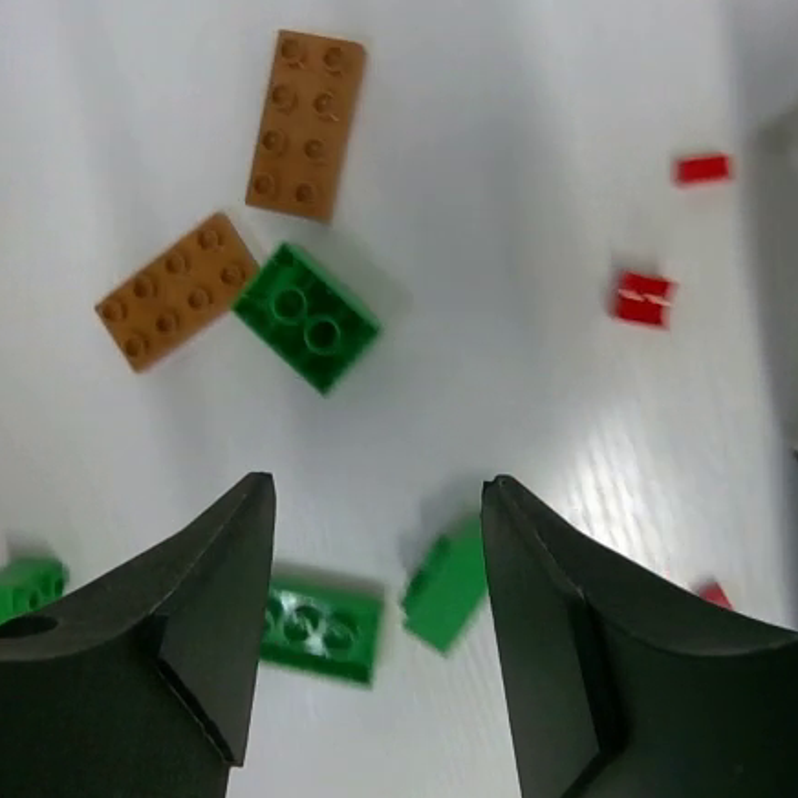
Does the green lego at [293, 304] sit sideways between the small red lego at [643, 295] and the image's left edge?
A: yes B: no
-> A
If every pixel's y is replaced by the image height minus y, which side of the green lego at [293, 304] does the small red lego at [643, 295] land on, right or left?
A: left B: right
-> B
